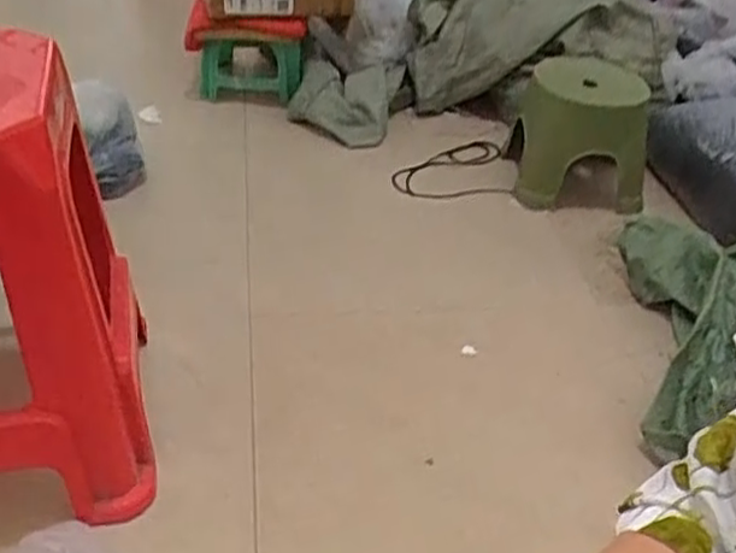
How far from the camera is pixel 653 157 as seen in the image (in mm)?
1725

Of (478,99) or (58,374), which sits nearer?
(58,374)

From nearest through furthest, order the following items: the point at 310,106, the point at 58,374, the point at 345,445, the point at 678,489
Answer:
the point at 678,489 < the point at 58,374 < the point at 345,445 < the point at 310,106

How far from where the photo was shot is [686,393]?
120.6cm

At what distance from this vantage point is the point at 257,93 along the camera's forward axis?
6.807 feet

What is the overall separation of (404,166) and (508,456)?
2.774ft

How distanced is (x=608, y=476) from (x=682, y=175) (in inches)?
31.63

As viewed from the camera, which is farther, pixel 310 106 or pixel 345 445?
pixel 310 106

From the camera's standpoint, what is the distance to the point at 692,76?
80.62 inches

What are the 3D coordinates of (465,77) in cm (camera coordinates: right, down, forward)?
(24.6, -50.0, 204.4)

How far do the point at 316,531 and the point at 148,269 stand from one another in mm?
631

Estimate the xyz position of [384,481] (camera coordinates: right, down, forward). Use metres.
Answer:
(0.023, 0.281, 1.116)

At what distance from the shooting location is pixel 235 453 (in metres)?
1.102

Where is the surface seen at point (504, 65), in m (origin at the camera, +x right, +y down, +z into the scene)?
(0.336, -0.520, 2.004)

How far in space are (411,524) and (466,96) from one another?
124.7 cm

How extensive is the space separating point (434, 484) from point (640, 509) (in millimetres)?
726

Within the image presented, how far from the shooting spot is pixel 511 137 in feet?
6.353

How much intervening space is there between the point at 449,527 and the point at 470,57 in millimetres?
1326

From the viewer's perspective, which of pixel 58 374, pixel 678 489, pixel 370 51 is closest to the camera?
pixel 678 489

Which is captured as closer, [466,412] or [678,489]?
[678,489]

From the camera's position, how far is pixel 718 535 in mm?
373

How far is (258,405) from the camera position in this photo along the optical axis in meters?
1.183

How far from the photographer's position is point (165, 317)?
1.396 meters
